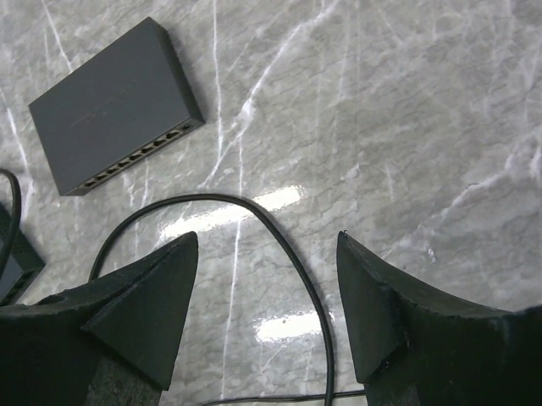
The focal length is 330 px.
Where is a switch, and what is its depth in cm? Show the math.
Pixel: (114, 105)
Edge pixels: (84, 63), (141, 160)
Span in the image = √((141 − 84)² + (160 − 63)²) = 113 px
Actual span ≈ 10.3 cm
Depth = focal length × actual span ÷ span in the image = 330 × 10.3 ÷ 113 = 30.1 cm
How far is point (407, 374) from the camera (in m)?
0.07
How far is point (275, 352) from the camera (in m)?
0.28
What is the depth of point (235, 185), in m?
0.29
